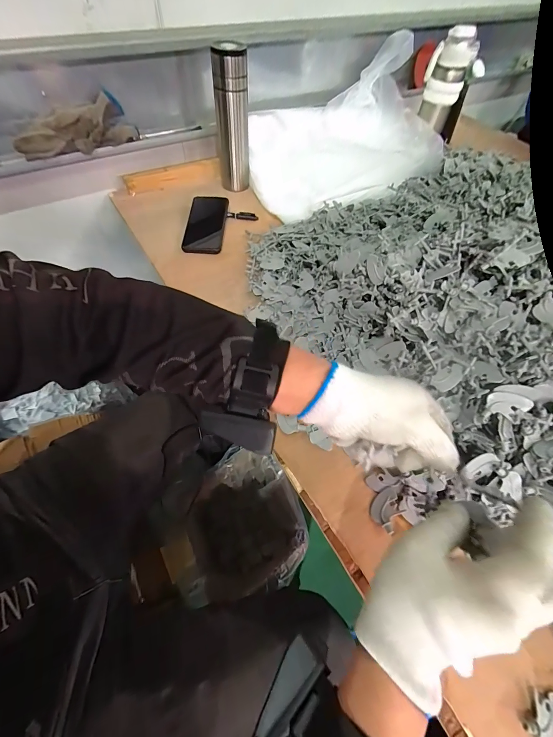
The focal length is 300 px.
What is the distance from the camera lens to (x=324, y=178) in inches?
27.72

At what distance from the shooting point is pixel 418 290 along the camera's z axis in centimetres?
41.4

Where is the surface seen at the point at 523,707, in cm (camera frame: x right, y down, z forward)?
(22.7, 31.2, 27.9)

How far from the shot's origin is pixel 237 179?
0.73m

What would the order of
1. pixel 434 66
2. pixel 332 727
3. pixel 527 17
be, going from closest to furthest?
1. pixel 332 727
2. pixel 434 66
3. pixel 527 17

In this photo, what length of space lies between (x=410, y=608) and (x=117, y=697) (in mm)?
318

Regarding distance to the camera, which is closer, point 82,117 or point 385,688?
point 385,688

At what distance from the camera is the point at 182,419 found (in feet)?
1.63

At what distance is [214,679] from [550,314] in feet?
1.82

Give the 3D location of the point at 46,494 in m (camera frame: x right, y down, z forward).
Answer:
(-0.325, 0.177, 0.427)

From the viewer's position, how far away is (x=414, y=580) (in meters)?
0.22

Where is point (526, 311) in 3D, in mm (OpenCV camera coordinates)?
(308, -70, 372)

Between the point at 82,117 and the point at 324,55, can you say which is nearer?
the point at 82,117

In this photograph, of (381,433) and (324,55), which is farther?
(324,55)

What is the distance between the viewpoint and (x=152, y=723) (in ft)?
0.96

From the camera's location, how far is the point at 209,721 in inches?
11.64

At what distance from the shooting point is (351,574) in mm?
334

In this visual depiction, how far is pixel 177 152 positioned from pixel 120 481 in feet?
2.27

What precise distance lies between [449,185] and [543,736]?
2.708 feet

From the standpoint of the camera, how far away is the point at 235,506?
2.512ft

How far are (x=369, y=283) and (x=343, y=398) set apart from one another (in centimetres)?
27.1

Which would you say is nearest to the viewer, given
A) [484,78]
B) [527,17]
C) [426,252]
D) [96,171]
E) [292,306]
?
[426,252]

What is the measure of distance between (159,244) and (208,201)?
14.9 centimetres
